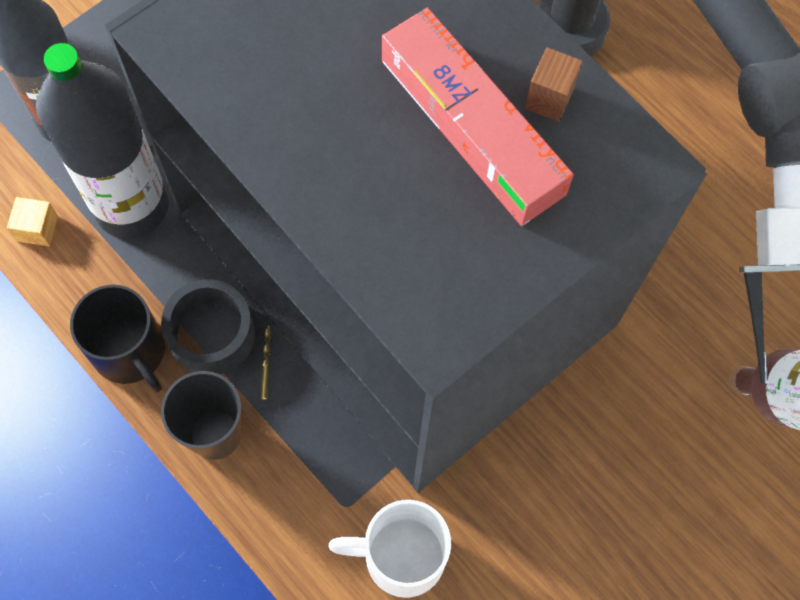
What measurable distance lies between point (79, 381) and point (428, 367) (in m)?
1.482

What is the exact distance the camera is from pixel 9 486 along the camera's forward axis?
2.133 metres

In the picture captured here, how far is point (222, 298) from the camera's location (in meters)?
1.269

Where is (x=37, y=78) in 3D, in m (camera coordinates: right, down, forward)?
(-0.386, -0.236, 1.218)

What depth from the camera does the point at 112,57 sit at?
4.584ft

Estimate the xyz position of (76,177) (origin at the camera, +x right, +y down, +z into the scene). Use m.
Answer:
(-0.334, -0.127, 1.183)

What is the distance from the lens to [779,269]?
42.49 inches

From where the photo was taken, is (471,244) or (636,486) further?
(636,486)

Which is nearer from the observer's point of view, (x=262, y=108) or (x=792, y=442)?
(x=262, y=108)

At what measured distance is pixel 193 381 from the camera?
1.162 m

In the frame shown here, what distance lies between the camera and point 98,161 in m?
1.137

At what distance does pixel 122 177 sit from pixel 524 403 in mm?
491

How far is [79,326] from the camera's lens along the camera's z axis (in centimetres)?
121.0

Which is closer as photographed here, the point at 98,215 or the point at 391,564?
the point at 391,564

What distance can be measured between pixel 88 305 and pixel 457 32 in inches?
19.83

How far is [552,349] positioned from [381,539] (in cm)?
28.3

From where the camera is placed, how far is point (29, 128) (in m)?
1.361
